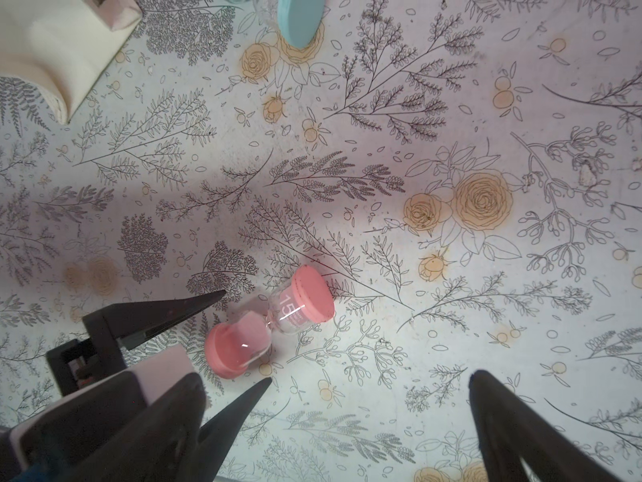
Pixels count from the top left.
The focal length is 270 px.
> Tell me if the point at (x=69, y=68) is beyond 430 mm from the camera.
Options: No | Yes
No
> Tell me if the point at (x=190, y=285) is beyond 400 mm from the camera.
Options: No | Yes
No
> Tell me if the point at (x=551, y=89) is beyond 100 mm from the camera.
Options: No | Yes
Yes
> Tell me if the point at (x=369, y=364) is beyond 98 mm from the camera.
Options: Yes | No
Yes
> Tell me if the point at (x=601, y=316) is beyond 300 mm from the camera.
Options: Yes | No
No
